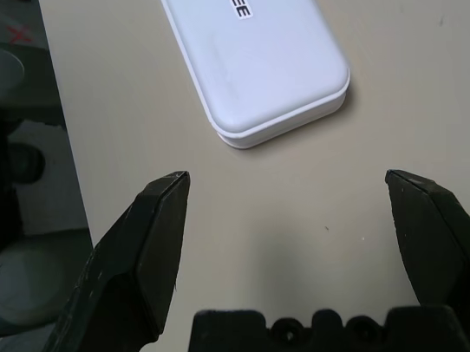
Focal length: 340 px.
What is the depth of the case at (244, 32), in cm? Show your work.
Actual span ≈ 8.9 cm
Opposite edges: (184, 57), (315, 4)
Apparent span = √((315 - 184)² + (57 - 4)²) = 141 px
Distance = focal length × actual span / apparent span = 340 × 8.9 / 141 = 21.5 cm
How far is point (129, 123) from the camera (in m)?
0.222
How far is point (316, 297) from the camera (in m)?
0.182
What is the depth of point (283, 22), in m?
0.212
